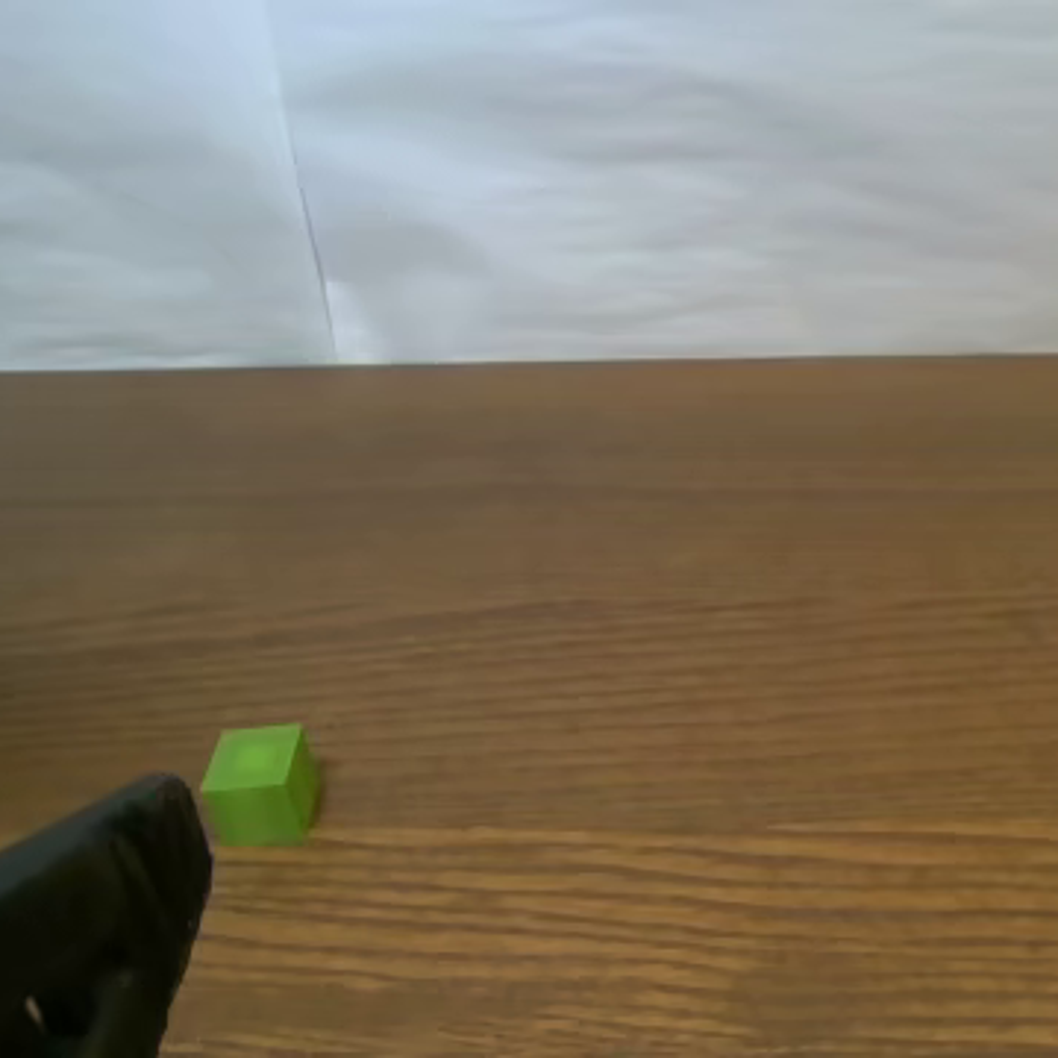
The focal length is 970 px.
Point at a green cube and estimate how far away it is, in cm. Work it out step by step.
Pixel: (265, 774)
Edge pixels: (254, 730), (266, 844)
Span in the image = √((266 - 254)² + (844 - 730)²) = 115 px
Actual span ≈ 3.6 cm
Distance = focal length × actual span / span in the image = 970 × 3.6 / 115 = 30.4 cm
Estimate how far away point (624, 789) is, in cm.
32.7
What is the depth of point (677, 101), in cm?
55.1
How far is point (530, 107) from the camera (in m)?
0.555
